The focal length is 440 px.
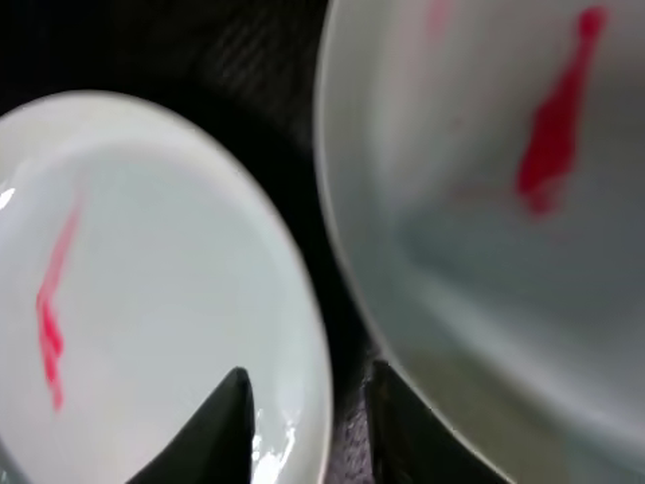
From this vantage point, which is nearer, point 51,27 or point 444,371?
point 444,371

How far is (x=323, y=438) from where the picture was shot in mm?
126

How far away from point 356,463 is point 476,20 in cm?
13.1

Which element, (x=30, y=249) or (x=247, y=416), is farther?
(x=30, y=249)

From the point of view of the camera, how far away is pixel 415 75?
0.356 ft

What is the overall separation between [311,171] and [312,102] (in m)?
0.020

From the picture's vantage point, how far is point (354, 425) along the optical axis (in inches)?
5.47

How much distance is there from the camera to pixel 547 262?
11.0cm

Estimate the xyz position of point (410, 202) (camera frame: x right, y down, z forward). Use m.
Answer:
(0.023, -0.010, 0.115)

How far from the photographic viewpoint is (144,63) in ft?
0.484

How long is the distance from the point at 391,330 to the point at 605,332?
0.050 metres

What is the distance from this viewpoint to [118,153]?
0.471 ft

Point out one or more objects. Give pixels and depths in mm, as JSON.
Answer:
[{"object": "plates", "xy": [128, 296], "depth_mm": 154}]

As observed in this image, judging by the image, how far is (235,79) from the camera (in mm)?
137

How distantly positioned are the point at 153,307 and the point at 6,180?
0.079 meters

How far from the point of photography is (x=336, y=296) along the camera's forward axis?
0.134 meters

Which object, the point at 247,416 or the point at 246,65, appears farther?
the point at 246,65

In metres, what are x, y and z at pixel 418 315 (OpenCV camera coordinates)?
(0.025, 0.019, 0.116)
